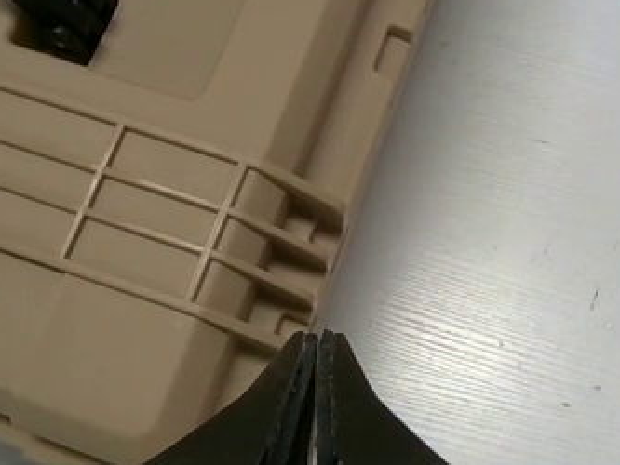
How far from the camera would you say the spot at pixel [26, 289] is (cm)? approx. 26.1cm
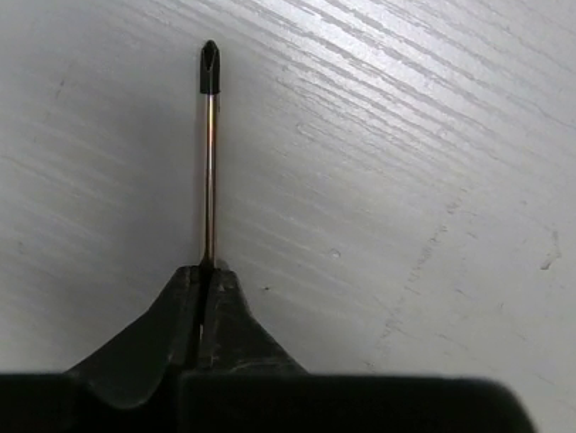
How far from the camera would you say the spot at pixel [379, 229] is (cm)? approx. 14.8cm
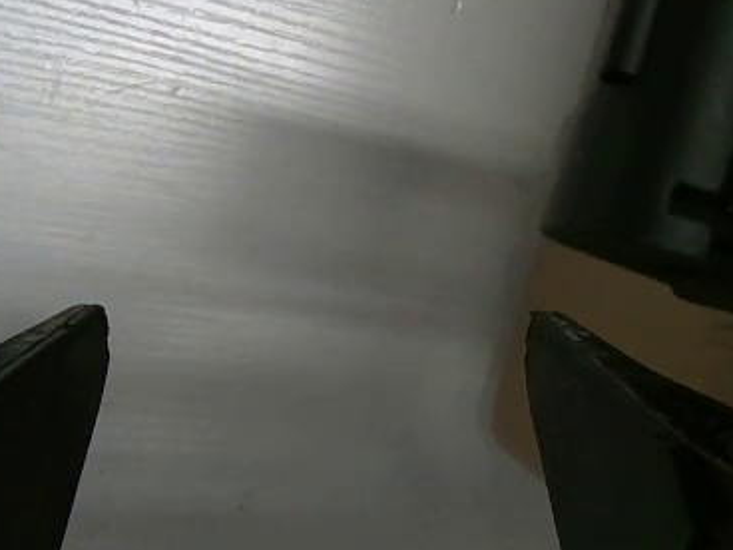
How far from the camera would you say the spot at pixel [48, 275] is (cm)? approx. 19.5cm
